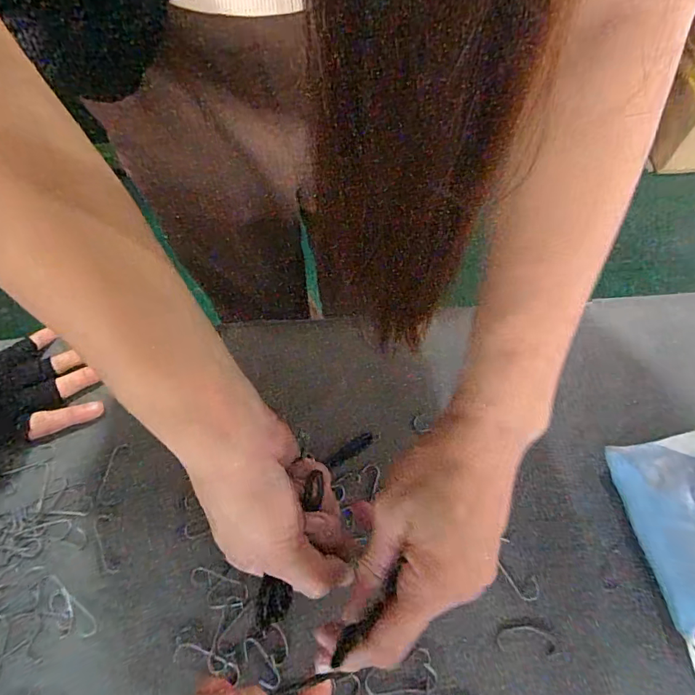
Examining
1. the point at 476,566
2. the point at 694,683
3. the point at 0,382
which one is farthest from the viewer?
the point at 0,382

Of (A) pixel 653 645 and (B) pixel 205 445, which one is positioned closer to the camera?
(B) pixel 205 445

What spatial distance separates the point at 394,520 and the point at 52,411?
30.7 centimetres

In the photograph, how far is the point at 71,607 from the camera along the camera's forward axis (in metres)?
0.324

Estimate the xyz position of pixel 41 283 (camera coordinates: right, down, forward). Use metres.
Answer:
(-0.141, -0.030, 0.213)

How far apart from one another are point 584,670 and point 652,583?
2.85 inches

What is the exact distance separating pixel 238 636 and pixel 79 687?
0.351 feet

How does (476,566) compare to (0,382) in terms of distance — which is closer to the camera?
(476,566)

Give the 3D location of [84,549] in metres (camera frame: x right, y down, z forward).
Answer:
(-0.195, 0.150, 0.341)

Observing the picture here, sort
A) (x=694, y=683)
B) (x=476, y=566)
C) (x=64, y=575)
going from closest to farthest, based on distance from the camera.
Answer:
(x=476, y=566)
(x=694, y=683)
(x=64, y=575)

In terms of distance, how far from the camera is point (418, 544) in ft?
0.692

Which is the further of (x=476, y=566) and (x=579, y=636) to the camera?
(x=579, y=636)

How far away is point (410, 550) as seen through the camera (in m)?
0.213

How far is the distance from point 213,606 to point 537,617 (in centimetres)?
22.4

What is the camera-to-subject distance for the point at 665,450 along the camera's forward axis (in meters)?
0.333

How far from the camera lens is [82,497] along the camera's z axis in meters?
0.357

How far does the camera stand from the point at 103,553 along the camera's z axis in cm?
34.0

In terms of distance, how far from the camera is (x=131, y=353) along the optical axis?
8.51 inches

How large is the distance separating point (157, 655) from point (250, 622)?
0.212 ft

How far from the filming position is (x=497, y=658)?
0.306m

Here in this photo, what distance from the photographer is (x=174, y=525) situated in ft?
1.127

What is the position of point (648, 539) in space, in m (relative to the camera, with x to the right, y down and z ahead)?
(0.206, 0.132, 0.316)

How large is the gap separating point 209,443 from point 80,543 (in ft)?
0.689
